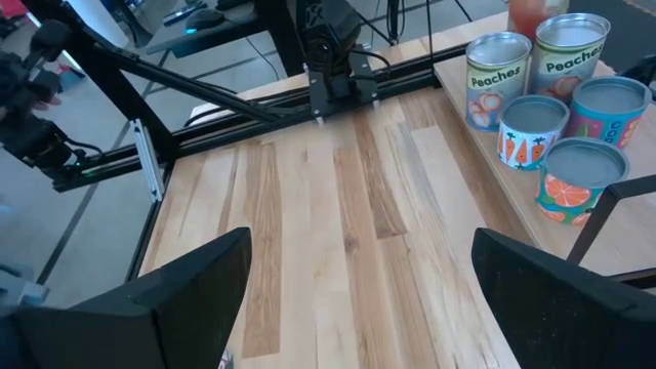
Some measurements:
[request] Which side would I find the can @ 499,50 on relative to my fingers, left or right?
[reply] right
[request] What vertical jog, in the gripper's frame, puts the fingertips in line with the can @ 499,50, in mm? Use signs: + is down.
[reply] -69
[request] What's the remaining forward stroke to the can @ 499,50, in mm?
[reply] 313
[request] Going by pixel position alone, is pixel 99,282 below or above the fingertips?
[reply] below
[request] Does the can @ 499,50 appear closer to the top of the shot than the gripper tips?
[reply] yes
